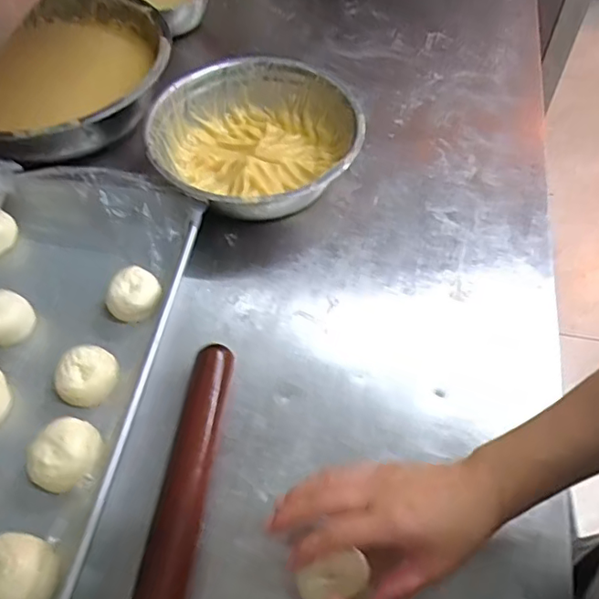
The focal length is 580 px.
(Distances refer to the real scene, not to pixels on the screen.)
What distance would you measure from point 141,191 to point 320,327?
0.839 feet

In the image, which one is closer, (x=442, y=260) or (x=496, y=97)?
(x=442, y=260)

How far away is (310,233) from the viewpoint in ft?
2.25

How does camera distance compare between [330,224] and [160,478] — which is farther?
[330,224]

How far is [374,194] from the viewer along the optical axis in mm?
712

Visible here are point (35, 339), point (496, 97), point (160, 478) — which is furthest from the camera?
point (496, 97)

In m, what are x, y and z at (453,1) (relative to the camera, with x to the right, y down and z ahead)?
(0.265, -0.514, 0.994)

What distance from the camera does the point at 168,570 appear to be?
47.3 centimetres

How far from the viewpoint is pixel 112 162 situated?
804 millimetres

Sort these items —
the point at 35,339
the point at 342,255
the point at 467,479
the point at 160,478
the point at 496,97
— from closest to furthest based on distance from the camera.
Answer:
1. the point at 467,479
2. the point at 160,478
3. the point at 35,339
4. the point at 342,255
5. the point at 496,97

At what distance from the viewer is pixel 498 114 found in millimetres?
795

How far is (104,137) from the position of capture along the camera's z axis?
728 mm

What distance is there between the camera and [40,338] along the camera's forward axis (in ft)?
1.96

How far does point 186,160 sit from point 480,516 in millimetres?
542

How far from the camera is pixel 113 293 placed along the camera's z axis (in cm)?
58.3

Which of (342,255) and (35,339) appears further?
(342,255)

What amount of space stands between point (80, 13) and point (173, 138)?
11.88 inches

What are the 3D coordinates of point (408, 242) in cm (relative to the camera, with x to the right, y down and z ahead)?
(12.7, -6.6, 67.0)

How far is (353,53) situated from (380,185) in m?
0.30

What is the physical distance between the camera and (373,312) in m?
0.62

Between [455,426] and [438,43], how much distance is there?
2.128ft

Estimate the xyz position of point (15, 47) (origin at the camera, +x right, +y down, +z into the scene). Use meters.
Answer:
(-0.437, -0.388, 0.887)

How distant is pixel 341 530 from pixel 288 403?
0.581ft
